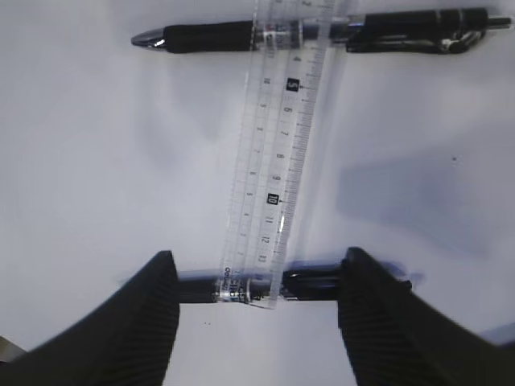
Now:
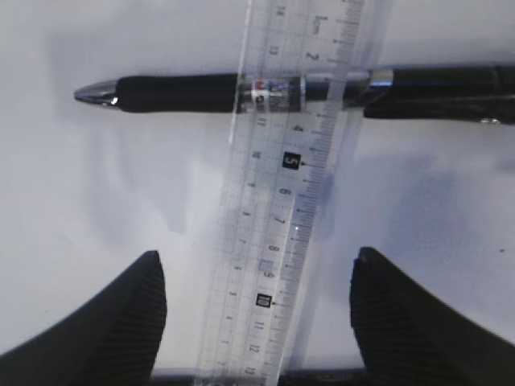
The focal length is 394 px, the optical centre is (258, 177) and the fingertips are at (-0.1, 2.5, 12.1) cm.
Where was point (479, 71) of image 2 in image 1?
[426, 12]
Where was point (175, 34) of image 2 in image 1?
out of view
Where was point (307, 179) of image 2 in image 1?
[305, 99]
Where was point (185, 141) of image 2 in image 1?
[213, 76]
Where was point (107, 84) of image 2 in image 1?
[156, 32]
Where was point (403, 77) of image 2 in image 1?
[372, 19]
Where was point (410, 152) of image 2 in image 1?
[382, 79]
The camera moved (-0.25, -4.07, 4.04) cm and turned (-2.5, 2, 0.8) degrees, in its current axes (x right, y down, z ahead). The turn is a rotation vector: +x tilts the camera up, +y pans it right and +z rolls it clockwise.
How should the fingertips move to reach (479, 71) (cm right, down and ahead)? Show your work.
Match in image 1: (426, 12)
Lens distortion: small
With the camera's turn undone = (426, 12) rotated by (2.5, -2, -0.8) degrees = (411, -8)
Shift in y = -8 - 71 = -79 px
Pixels from centre = -8 - 177 = -185 px
Depth = (focal length · move down - pixels from centre · move ahead) / shift = (394 · (-4.07) - (-185) · 4.04) / (-79) = (-1603.58 - (-747.4)) / (-79) = -856.18 / (-79) = 10.8 cm
Right of the camera = (x - centre x) · depth / focal length = (479 - 258) · 10.8 / 394 = 6.1 cm
Down from the camera = (y - centre y) · depth / focal length = (71 - 177) · 10.8 / 394 = -2.9 cm
Offset = (right, down, depth) - fingertips = (6.1, -2.9, 10.8) - (-0.1, 2.5, 12.1) = (6.2, -5.4, -1.3) cm
Would the fingertips close on that exact spot? no
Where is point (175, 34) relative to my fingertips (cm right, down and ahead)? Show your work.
Match in image 1: out of view, so can't triangulate
Depth ≈ 12.1 cm
Right of the camera = (x - centre x) · depth / focal length = (175 - 258) · 12.1 / 394 = -2.5 cm
Down from the camera = (y - centre y) · depth / focal length = (34 - 177) · 12.1 / 394 = -4.4 cm
Offset = (right, down, depth) - fingertips = (-2.5, -4.4, 12.1) - (-0.1, 2.5, 12.1) = (-2.4, -6.9, 0.0) cm
Would the fingertips close on that exact spot? no
